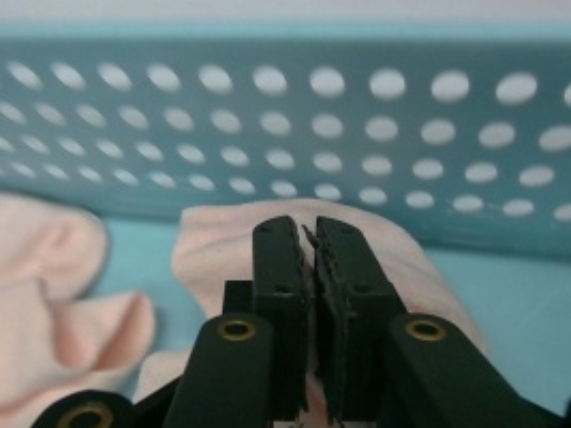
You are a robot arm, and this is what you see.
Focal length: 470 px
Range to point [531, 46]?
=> About 10 cm.
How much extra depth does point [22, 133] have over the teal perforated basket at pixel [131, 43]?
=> About 4 cm.
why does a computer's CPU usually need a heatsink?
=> It draws heat away from the chip so it doesn't overheat and slow down or shut off.
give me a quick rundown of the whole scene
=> A dark two-jaw gripper reaches down over a piece of pale pink fabric. More of the same kind of fabric lies to the left, on a light blue-teal surface. Behind it is a teal plastic wall with rows of oval-looking holes.
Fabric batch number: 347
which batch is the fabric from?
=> batch 347
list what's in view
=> gripper jaws, pale pink fabric, teal perforated plastic wall
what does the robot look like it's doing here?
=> It seems to be picking up or placing a piece of soft fabric with its gripper.
